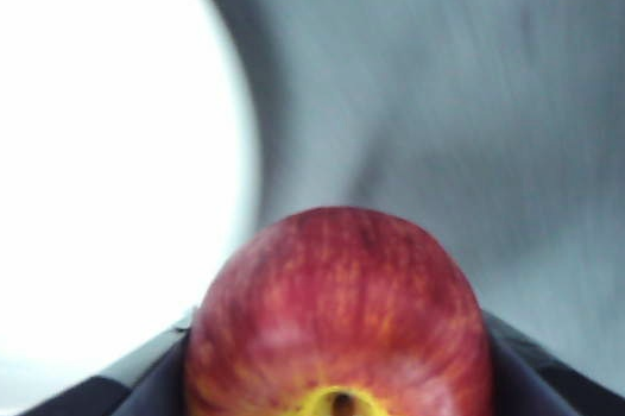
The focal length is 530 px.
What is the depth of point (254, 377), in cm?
9.5
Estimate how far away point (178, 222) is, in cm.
21.1
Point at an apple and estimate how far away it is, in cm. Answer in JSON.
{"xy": [339, 340], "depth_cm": 9.4}
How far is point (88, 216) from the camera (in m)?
0.215
